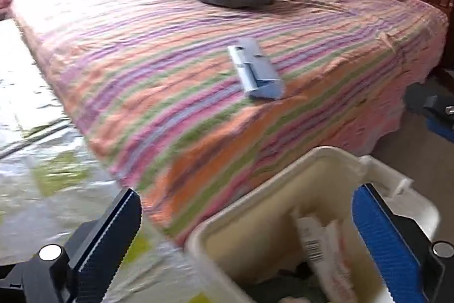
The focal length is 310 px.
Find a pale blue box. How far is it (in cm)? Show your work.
Position in the image: (254, 68)
Edges: (238, 77), (272, 64)
Span in the image = sqrt((272 - 238)^2 + (77 - 64)^2) = 36 px
True span: about 5.4 cm
Depth = focal length * true span / span in the image = 310 * 5.4 / 36 = 46.5 cm
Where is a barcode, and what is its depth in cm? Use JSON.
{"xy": [315, 249], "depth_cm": 31.3}
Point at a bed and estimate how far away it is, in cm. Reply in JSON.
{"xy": [198, 78], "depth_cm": 46.1}
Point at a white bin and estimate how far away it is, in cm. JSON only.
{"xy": [231, 230], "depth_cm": 25.5}
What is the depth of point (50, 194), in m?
0.246
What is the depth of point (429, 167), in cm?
106.4
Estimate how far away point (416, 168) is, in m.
1.054
